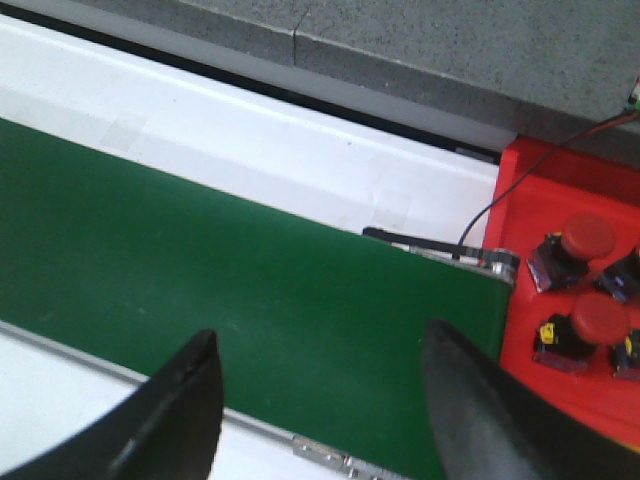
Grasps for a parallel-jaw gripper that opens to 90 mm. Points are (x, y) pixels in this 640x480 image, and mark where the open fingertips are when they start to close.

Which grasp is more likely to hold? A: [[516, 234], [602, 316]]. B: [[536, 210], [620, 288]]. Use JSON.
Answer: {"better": "B", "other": "slips"}

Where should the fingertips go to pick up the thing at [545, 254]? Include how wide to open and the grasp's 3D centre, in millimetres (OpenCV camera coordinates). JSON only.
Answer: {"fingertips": [[541, 226], [603, 279]], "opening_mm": 60, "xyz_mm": [201, 19, 392]}

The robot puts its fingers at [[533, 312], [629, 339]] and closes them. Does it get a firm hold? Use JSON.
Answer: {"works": true}

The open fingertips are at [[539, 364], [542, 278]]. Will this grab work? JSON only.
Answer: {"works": false, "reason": "slips"}

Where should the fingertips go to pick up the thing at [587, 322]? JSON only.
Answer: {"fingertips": [[550, 298], [609, 368]]}

